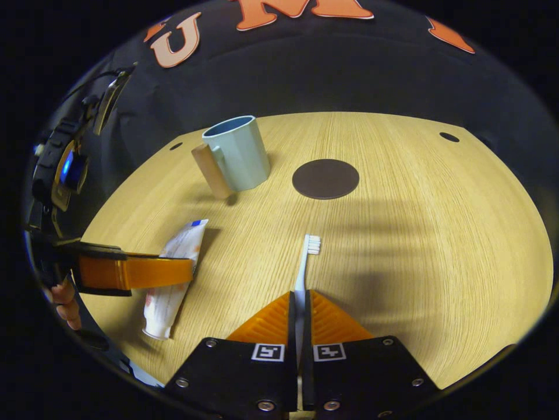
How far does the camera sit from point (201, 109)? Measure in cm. 54.9 centimeters
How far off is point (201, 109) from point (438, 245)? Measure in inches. 30.1 inches
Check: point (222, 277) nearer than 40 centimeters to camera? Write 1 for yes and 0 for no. 1
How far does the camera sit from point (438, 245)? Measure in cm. 12.9 centimeters
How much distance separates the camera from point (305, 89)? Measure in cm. 40.9 centimeters
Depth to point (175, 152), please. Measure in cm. 48.1 centimeters
